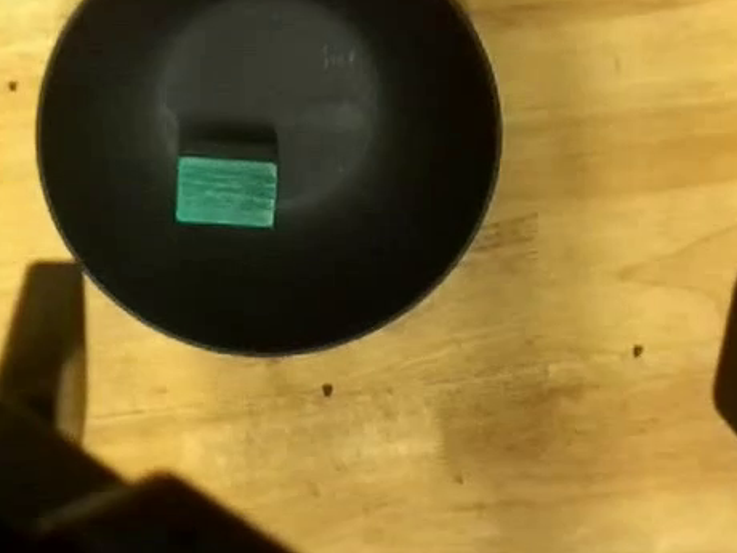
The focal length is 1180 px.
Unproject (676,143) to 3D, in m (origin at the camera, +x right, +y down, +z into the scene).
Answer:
(0.125, -0.055, 0.510)

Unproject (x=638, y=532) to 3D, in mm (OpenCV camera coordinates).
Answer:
(126, 122, 588)

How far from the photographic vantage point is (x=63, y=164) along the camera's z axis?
46.5 centimetres

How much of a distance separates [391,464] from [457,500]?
38 mm

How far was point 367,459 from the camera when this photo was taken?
56.6 centimetres

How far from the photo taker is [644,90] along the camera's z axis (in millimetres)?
501

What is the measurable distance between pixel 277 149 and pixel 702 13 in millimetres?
178

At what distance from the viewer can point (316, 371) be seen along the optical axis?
21.60 inches

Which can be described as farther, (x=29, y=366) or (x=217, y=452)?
(x=217, y=452)

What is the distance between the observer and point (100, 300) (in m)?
0.532

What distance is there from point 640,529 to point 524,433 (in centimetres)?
7.8

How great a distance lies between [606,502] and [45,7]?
34.5 centimetres

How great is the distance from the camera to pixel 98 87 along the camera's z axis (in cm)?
46.7

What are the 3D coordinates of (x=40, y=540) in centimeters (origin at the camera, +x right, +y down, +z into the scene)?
(-2.6, 2.1, 9.2)

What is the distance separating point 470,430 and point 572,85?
0.547 feet

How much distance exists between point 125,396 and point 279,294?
0.099 m

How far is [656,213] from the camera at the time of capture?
52.2 centimetres

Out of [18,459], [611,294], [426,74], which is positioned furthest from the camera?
[611,294]

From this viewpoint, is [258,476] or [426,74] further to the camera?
[258,476]

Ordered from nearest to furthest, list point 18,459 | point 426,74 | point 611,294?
1. point 18,459
2. point 426,74
3. point 611,294

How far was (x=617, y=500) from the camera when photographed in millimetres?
580

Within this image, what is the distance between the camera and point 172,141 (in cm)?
50.0

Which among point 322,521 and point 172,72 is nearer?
point 172,72
